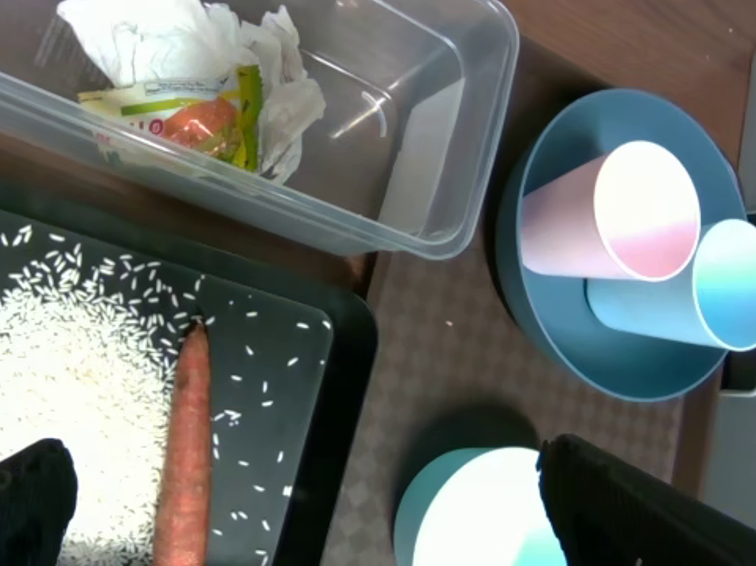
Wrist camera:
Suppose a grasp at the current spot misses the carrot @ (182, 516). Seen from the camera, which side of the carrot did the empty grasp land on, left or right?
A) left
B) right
B
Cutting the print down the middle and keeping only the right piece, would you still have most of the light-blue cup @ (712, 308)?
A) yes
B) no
A
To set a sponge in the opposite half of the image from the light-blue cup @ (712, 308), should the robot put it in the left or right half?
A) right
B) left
B
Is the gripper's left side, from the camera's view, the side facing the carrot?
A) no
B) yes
B
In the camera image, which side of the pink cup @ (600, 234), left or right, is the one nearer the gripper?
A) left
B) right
A
